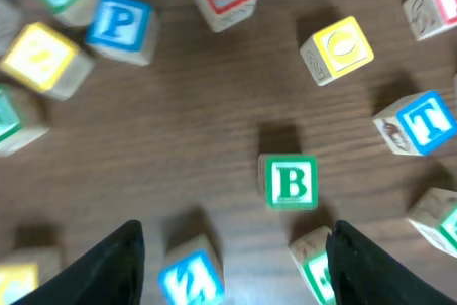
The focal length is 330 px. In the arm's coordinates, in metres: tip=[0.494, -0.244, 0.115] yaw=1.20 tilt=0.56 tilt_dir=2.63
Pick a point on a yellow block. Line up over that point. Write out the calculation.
Yellow block: pixel (339, 40)
Where the gripper would land: (215, 192)
Offset right in the picture ≈ 0.072 m
Offset up in the picture ≈ 0.093 m
Picture right, in the arm's axes = (cos(yaw), sin(yaw)) = (cos(1.20), sin(1.20)) = (0.362, 0.932)
Picture up, in the arm's axes = (-sin(yaw), cos(yaw)) = (-0.932, 0.362)
Move = offset right × picture right + offset up × picture up = 0.072 × (0.362, 0.932) + 0.093 × (-0.932, 0.362) = (-0.061, 0.101) m
New position = tip + move = (0.494, -0.244) + (-0.061, 0.101) = (0.433, -0.143) m
Distance to move = √((-0.061)² + 0.101²) = 0.118 m
Lined up to begin with (within 0.02 m)? 0.118 ≥ 0.02, so no
